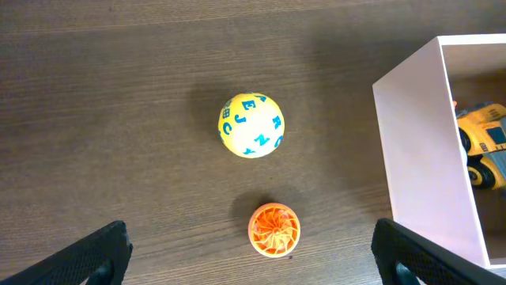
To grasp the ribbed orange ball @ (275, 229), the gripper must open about 5 centimetres.
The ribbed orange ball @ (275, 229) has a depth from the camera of 25 centimetres.
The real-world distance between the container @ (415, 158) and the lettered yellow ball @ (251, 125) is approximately 16 centimetres.
